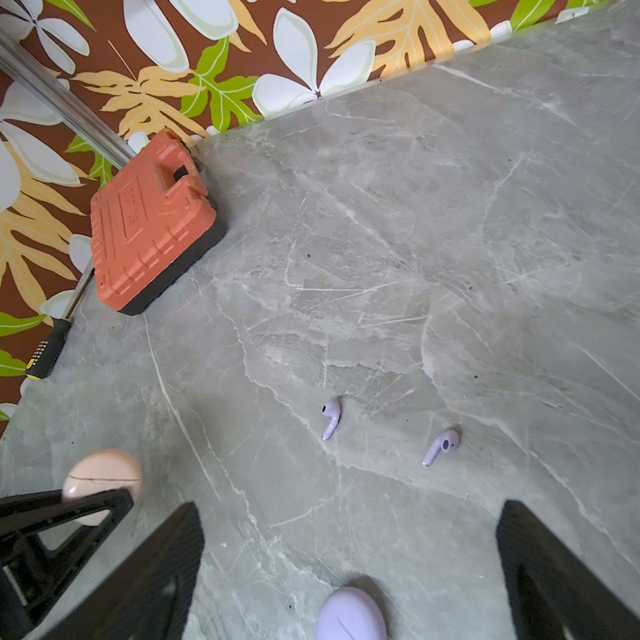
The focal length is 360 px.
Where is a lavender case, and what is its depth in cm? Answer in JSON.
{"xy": [351, 612], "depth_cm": 23.5}
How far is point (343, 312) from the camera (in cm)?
36.2
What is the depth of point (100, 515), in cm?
26.6
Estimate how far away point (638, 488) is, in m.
0.21
